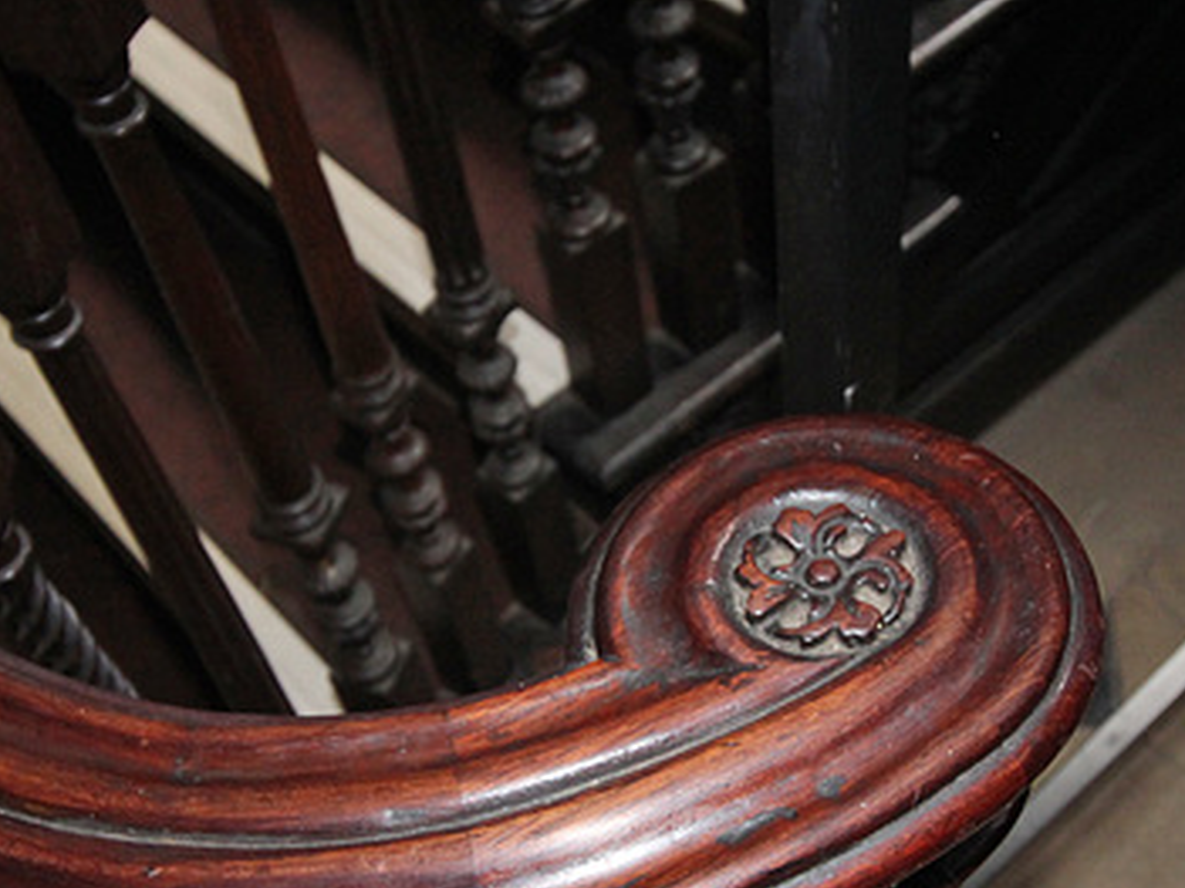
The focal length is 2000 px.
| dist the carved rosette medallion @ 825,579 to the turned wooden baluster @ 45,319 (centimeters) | 32.7 |
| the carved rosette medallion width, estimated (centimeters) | 4.8 |
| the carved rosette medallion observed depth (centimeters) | 48.7 |
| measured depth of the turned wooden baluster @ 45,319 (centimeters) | 68.2 |
